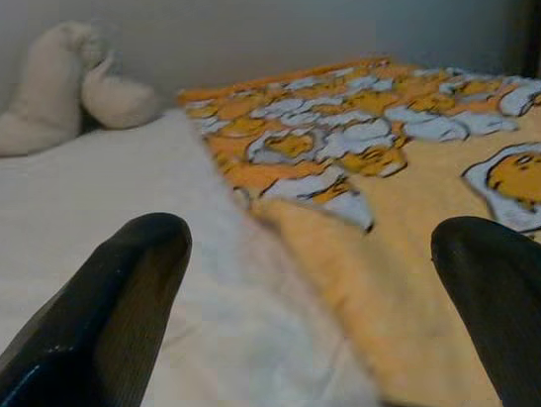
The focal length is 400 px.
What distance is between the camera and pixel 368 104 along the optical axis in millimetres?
967

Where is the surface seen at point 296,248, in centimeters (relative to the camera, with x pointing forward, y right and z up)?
(41.6, 2.7, -4.6)

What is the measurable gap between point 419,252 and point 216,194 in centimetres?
35.8

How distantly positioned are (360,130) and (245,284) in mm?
476

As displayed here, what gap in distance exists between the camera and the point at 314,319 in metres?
0.391

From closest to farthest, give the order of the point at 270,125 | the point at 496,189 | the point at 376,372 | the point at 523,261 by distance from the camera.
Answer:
the point at 523,261
the point at 376,372
the point at 496,189
the point at 270,125

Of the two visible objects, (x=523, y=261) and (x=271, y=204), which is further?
(x=271, y=204)

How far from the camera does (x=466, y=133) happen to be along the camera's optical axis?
703 millimetres

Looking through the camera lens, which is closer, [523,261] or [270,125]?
[523,261]

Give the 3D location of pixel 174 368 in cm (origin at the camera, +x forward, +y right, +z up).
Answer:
(36.8, -8.6, -14.8)

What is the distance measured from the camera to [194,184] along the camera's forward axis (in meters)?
0.732

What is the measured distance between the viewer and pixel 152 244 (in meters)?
0.083

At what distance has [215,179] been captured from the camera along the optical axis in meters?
0.733

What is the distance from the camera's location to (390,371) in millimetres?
312

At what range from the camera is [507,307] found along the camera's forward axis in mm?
74

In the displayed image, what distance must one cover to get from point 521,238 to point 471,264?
1.2 cm

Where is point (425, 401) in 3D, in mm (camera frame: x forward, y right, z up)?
(292, 113, -144)

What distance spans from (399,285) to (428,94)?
716 millimetres

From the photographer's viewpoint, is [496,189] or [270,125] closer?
[496,189]

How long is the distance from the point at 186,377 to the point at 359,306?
163mm

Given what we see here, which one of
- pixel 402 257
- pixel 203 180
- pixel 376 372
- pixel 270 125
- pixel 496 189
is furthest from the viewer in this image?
pixel 270 125

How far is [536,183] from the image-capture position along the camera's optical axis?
508mm
